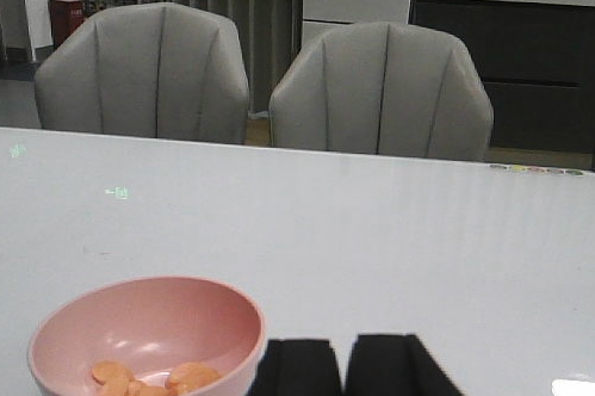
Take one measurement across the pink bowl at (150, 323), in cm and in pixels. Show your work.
Physical span ≈ 12.3 cm
Edge pixels: (41, 392), (264, 329)
Apparent span = √((264 − 41)² + (392 − 329)²) = 232 px
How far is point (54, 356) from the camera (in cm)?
34.3
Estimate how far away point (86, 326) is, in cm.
37.6
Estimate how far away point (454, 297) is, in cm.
52.5
